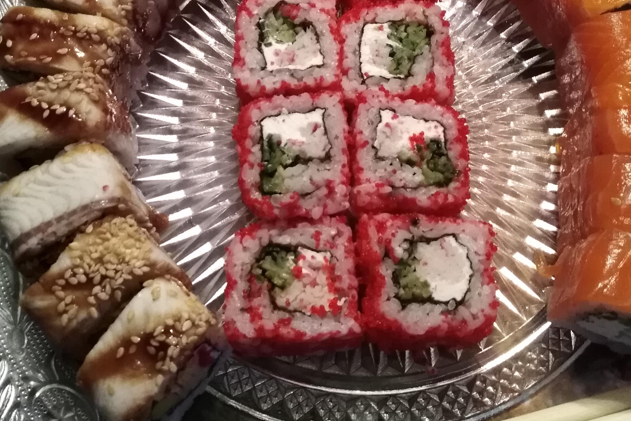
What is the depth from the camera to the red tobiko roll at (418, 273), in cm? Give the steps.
Opposite edges: (360, 280), (494, 280)
Physical size parallel to the image plane: about 4.1 cm
Size in pixels = 494 - 360 = 134 px
Focal length: about 830 px
Depth = focal length * physical size / size in pixels = 830 * 4.1 / 134 = 25.4 cm
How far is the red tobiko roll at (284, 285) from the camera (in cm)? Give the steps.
Opposite edges: (225, 286), (357, 286)
Physical size parallel to the image plane: about 4.1 cm
Size in pixels = 357 - 225 = 132 px
Depth = focal length * physical size / size in pixels = 830 * 4.1 / 132 = 25.8 cm
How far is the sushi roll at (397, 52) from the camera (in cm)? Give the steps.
Opposite edges: (341, 53), (453, 54)
Physical size parallel to the image plane: about 3.9 cm
Size in pixels = sqrt((453 - 341)^2 + (54 - 53)^2) = 112 px
Depth = focal length * physical size / size in pixels = 830 * 3.9 / 112 = 28.9 cm
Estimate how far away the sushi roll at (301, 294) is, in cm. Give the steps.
Opposite edges: (225, 288), (358, 287)
Physical size parallel to the image plane: about 4.1 cm
Size in pixels = sqrt((358 - 225)^2 + (288 - 287)^2) = 133 px
Depth = focal length * physical size / size in pixels = 830 * 4.1 / 133 = 25.6 cm
